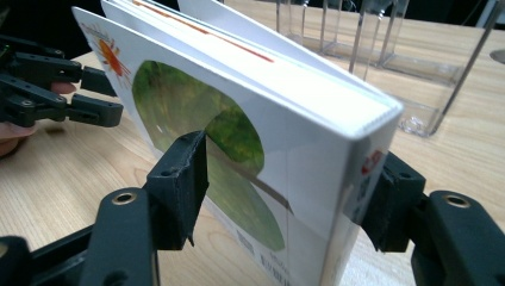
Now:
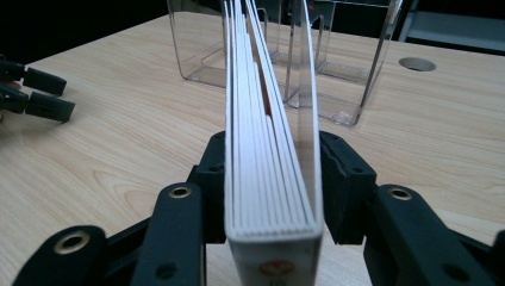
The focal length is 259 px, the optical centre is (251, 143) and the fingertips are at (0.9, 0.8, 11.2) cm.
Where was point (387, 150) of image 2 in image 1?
[475, 171]
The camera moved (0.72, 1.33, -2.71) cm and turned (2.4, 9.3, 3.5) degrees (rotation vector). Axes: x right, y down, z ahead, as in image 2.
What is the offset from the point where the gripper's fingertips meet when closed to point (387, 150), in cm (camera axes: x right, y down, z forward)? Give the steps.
Match in image 1: (475, 171)
Lens distortion: small
With the camera's turn undone = (475, 171) rotated by (-2.4, -9.3, -3.5) degrees = (412, 167)
Parallax in x = 412 - 387 = 25 px
Pixels from centre = 412 - 251 = 161 px
Depth = (focal length · move right - pixels from centre · move ahead) / parallax = (259 · 0.72 - 161 · (-2.71)) / 25 = (186.48 - (-436.31)) / 25 = 622.79 / 25 = 24.9 cm
Right of the camera = (x - centre x) · depth / focal length = (387 - 251) · 24.9 / 259 = 13.1 cm
Down from the camera = (y - centre y) · depth / focal length = (150 - 143) · 24.9 / 259 = 0.7 cm
Offset = (right, down, depth) - fingertips = (13.1, 0.7, 24.9) - (0.9, 0.8, 11.2) = (12.2, -0.1, 13.7) cm
Between the fingers? no
